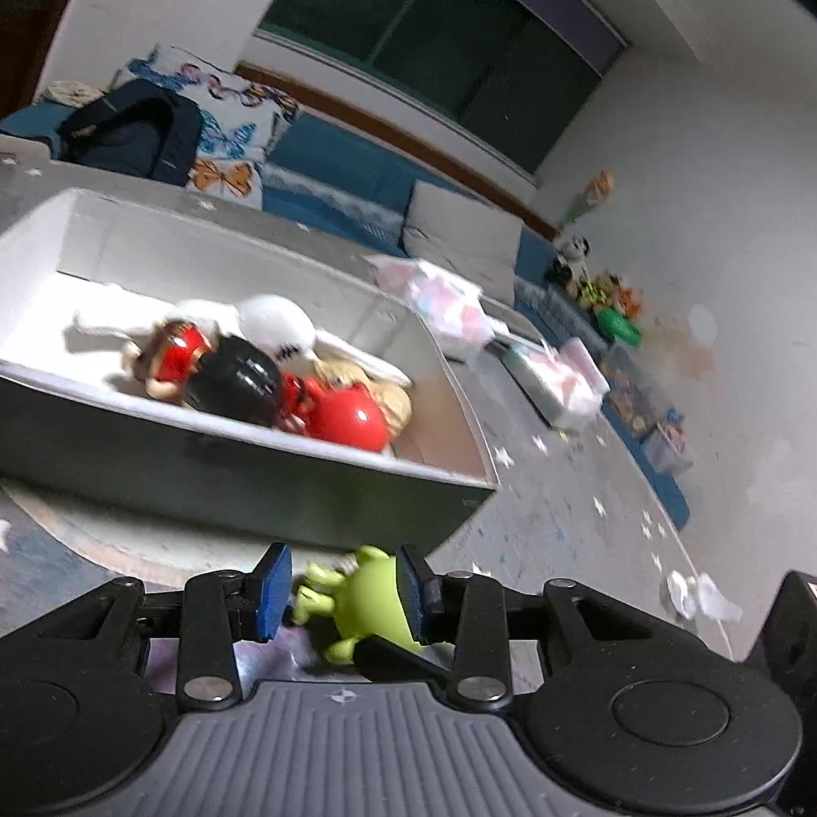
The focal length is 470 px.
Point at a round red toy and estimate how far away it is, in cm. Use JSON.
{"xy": [347, 415], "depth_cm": 25.6}
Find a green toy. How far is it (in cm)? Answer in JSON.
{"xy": [364, 605], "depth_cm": 18.3}
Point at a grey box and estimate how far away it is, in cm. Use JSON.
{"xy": [22, 404], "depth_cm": 14.5}
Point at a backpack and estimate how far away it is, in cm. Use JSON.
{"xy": [144, 131], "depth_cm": 94.6}
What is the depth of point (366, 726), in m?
0.054
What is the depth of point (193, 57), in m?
1.171
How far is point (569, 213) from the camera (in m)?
2.358
